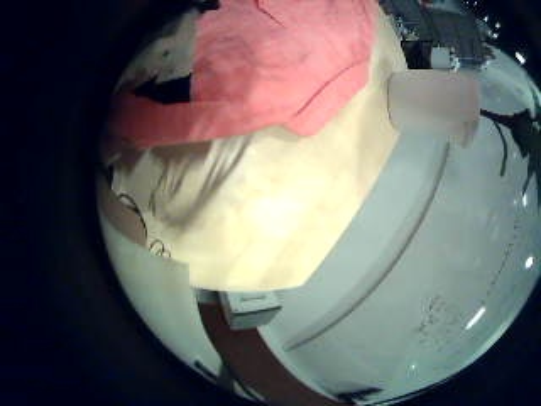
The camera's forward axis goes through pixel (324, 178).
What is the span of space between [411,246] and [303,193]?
2.252ft

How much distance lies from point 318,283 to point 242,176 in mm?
938

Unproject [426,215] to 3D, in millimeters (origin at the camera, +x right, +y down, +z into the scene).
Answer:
(560, 202, 561)

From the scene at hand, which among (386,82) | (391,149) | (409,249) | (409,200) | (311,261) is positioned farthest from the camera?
(409,200)

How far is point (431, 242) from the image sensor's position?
1.612 ft

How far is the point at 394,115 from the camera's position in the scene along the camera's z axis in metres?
0.272

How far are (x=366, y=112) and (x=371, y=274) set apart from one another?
799 millimetres

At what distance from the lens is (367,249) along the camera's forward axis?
67.2 centimetres

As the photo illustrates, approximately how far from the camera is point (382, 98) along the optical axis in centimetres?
24.9

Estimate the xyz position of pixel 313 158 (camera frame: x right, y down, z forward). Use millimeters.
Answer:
(-17, -32, 192)

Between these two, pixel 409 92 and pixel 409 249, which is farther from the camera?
pixel 409 249

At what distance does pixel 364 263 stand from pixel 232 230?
751mm

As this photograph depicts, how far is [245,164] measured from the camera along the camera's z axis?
0.134 metres

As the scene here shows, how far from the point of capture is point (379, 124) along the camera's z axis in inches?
10.72

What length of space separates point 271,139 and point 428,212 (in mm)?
796

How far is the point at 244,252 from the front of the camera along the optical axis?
16.5 centimetres

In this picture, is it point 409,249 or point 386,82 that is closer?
point 386,82

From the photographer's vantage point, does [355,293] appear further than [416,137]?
No

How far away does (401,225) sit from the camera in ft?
2.055

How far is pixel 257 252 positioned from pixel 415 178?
2.784 ft

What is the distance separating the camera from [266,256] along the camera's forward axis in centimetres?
19.7

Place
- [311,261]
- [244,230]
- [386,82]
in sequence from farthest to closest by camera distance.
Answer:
[311,261], [386,82], [244,230]

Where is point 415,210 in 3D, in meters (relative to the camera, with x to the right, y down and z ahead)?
(0.514, 0.181, 0.616)
